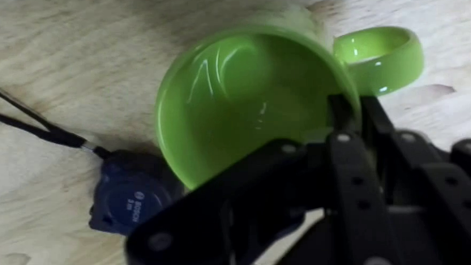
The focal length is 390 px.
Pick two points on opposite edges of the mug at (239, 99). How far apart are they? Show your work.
Real size ≈ 13.2 cm
Endpoints: (158, 141), (383, 26)
Apparent size = √((383 − 158)² + (141 − 26)²) = 253 px
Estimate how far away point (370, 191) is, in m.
0.094
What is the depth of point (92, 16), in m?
0.264
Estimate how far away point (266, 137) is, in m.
0.235
